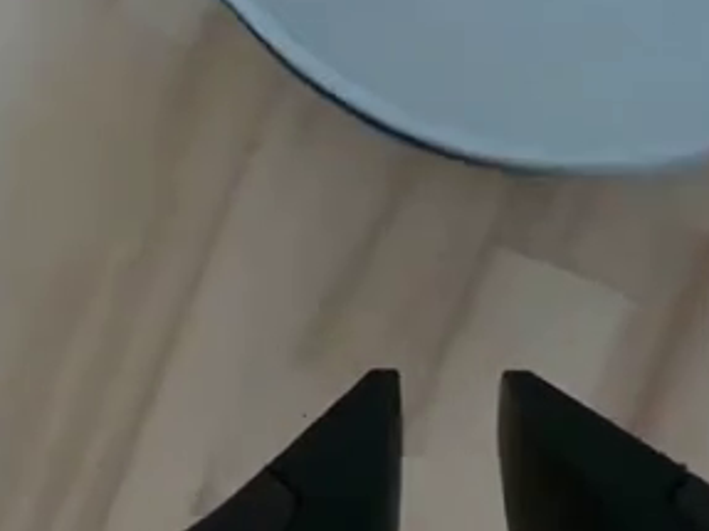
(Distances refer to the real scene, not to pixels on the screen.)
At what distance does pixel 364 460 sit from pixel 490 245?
0.491ft

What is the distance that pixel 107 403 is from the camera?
0.220 metres

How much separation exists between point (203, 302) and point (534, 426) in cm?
14.6

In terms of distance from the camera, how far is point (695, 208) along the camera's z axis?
22.0 cm

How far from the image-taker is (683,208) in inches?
8.65

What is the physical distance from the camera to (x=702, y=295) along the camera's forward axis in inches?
8.71

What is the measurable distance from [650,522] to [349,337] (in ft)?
0.520

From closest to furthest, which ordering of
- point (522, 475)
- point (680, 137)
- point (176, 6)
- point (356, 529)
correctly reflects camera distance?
1. point (356, 529)
2. point (522, 475)
3. point (680, 137)
4. point (176, 6)

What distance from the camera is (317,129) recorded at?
0.712 ft

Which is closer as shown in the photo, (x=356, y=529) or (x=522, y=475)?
(x=356, y=529)

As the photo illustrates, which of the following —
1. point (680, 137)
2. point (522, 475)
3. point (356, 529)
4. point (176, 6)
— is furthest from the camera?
point (176, 6)

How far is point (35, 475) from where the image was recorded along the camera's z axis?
0.221m

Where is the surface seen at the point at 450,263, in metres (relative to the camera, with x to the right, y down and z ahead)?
(0.027, -0.001, 0.219)

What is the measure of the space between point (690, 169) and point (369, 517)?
18.4 cm

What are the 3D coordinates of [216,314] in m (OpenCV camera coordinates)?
(-0.037, 0.014, 0.219)

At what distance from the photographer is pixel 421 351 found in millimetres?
221

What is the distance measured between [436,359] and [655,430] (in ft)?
0.219

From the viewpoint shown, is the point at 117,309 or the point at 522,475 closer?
the point at 522,475

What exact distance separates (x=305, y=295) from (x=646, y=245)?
9.6cm

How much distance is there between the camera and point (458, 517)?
0.224 metres

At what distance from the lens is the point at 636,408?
8.77 inches

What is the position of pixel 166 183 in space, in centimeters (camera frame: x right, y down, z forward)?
(-5.0, -2.2, 21.7)

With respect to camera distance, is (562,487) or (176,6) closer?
(562,487)
